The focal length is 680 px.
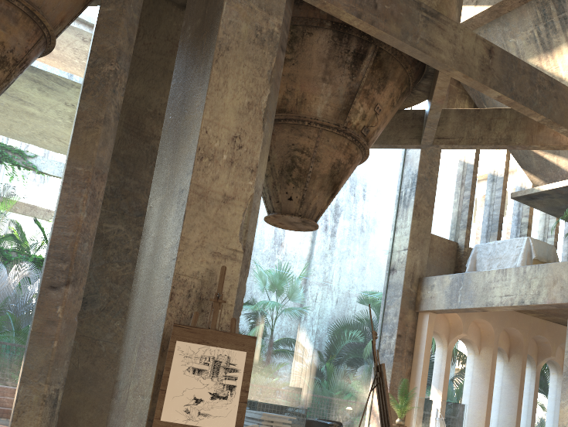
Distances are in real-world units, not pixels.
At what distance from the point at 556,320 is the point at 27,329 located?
110 ft

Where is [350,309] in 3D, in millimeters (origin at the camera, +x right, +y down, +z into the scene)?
(5633, 8135, 56991)

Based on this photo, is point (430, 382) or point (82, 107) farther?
point (430, 382)

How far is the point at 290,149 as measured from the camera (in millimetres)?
9679

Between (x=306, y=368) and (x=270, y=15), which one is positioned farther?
(x=306, y=368)

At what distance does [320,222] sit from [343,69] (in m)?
47.6

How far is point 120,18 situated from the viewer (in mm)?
7545

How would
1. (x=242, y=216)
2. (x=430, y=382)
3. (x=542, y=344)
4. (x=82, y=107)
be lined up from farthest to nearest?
(x=430, y=382)
(x=542, y=344)
(x=82, y=107)
(x=242, y=216)

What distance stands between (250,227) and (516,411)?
379 inches

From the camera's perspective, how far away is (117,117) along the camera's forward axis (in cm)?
752

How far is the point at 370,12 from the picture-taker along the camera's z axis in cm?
864

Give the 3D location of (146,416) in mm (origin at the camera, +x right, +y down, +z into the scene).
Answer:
(-1153, 1690, 5529)

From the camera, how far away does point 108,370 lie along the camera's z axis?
9.20 m

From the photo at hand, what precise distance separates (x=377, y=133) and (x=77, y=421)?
5928 millimetres

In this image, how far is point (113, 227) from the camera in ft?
30.3

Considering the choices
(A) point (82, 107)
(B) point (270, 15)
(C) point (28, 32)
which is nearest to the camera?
(B) point (270, 15)

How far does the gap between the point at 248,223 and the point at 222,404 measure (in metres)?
3.04

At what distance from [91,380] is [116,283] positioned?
1368 millimetres

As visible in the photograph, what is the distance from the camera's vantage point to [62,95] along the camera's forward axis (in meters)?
45.9

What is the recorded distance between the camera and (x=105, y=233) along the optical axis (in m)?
9.19

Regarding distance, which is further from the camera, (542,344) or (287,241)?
(287,241)

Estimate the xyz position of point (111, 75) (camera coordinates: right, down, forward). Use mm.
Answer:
(-1805, -1428, 7372)

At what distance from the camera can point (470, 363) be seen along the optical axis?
50710mm
